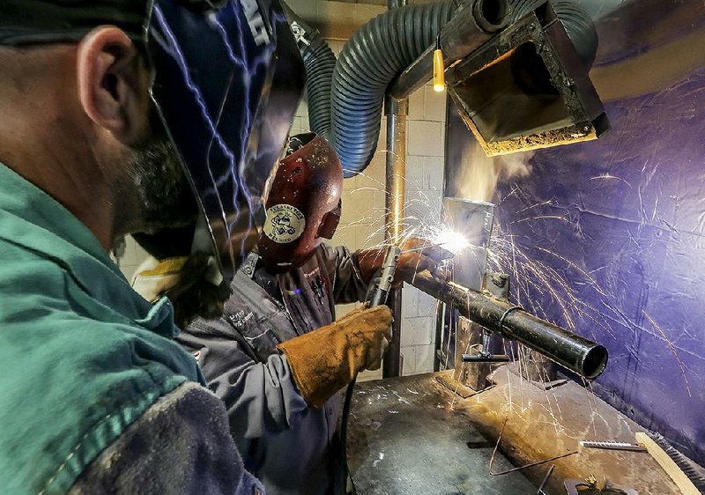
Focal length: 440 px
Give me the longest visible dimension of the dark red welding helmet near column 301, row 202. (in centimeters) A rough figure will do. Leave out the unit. 31
